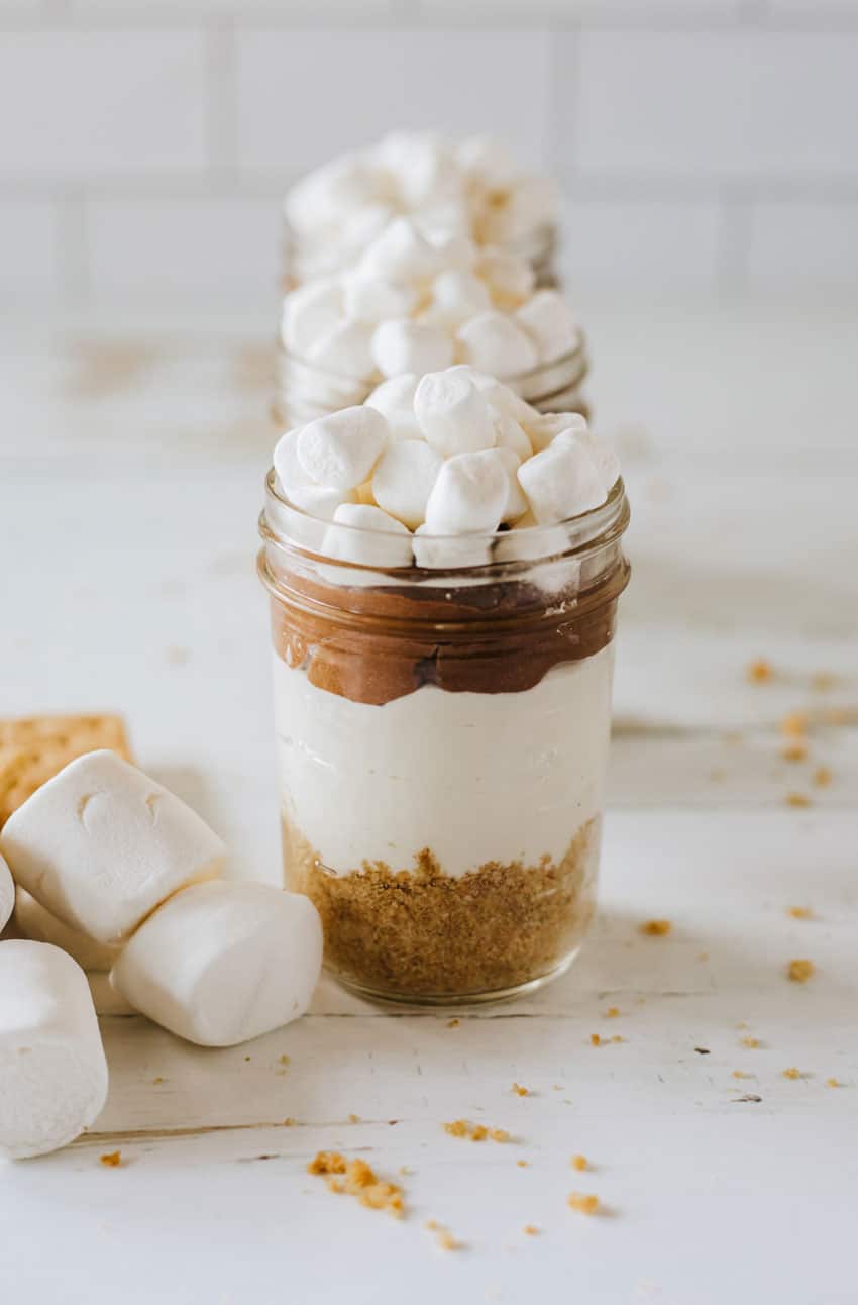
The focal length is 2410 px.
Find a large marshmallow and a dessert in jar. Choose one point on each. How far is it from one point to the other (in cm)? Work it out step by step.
Large marshmallow: pixel (223, 962), depth ≈ 49.3 cm
Dessert in jar: pixel (442, 685), depth ≈ 48.2 cm
Difference in the image plane ≈ 7.2 cm
Depth difference = 49.3 − 48.2 = 1.1 cm
Distance = √(difference in the image plane² + depth difference²) = √(7.2² + 1.1²) = 7.3 cm
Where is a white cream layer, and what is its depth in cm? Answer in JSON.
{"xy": [443, 769], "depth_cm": 49.0}
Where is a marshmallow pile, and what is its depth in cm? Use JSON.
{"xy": [443, 473], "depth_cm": 47.0}
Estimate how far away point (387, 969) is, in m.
0.515
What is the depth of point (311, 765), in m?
0.506
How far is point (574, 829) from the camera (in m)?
0.514
